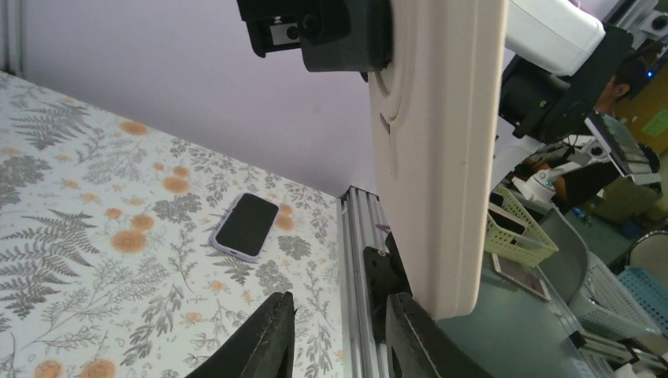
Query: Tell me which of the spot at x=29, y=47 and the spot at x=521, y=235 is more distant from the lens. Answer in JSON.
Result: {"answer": "spot at x=521, y=235"}
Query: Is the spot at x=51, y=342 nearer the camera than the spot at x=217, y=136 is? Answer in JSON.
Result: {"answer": true}
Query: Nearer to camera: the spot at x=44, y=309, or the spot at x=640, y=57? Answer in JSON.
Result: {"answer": "spot at x=44, y=309"}
